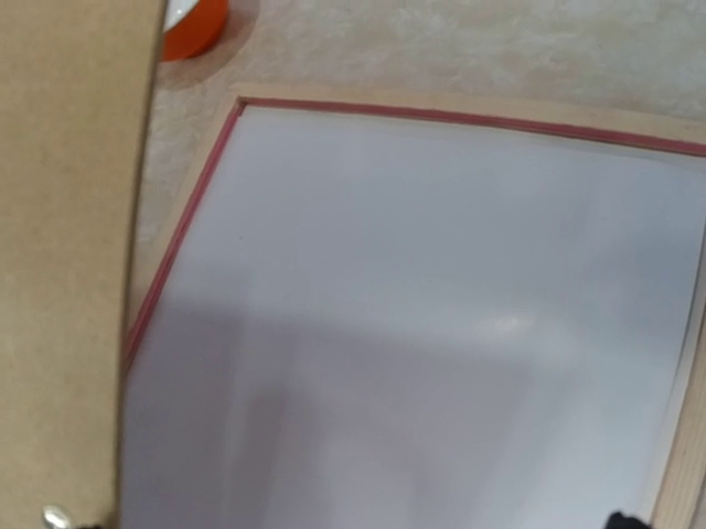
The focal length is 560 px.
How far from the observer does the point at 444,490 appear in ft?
0.78

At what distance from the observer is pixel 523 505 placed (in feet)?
0.73

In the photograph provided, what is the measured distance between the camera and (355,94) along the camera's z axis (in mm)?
343

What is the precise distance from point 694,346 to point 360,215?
179mm

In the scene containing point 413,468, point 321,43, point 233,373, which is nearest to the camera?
point 413,468

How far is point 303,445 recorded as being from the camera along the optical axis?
10.73 inches

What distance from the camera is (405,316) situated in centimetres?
27.4

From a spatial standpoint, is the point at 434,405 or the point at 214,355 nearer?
the point at 434,405

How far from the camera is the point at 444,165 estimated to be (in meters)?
0.29

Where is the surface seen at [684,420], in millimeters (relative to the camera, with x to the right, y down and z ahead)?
(138, 64, 205)

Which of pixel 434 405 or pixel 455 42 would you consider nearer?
pixel 434 405

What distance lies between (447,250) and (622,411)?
11.2cm

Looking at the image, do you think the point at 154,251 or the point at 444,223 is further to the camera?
the point at 154,251

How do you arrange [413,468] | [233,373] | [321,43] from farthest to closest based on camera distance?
[321,43] > [233,373] > [413,468]

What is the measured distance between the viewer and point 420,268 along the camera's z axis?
28.0cm

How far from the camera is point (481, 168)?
28.5 cm

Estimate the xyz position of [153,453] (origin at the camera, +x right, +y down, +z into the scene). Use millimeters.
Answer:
(-113, 110, 309)

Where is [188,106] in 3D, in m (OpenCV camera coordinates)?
(-0.126, -0.126, 0.428)

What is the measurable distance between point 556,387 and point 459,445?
0.164 ft

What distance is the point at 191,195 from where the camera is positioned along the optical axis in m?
0.37

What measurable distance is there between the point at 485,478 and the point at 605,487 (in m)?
0.05

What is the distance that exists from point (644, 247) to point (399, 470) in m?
0.15

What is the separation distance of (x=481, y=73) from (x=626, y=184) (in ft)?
0.38
